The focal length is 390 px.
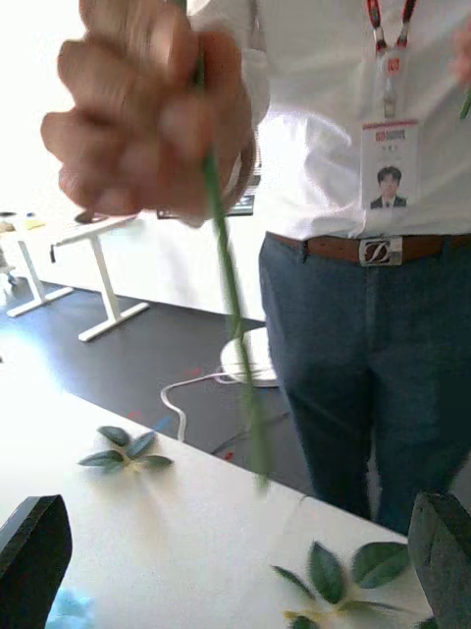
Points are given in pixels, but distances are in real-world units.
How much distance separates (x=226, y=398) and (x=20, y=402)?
1.211m

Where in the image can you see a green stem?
[232,295]

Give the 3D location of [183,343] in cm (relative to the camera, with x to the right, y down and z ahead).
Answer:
(-29.5, 17.1, 239.5)

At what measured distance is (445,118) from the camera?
0.360m

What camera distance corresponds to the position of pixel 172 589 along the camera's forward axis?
371 mm

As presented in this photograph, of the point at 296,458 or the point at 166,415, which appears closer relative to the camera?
the point at 296,458

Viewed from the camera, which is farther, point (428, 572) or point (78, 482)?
point (78, 482)

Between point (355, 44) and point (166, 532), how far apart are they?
1.743 feet

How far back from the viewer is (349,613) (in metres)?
0.329

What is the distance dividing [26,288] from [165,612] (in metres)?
4.152

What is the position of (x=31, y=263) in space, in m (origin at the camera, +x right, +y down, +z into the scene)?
(-1.791, -0.469, 3.457)

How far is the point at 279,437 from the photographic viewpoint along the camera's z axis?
1.570 meters

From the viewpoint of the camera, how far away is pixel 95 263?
8.792ft

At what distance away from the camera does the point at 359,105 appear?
14.47 inches

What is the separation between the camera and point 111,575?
0.392 metres

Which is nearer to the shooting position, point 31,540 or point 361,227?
point 31,540

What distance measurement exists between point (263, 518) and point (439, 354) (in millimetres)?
300

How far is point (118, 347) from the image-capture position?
2.486m
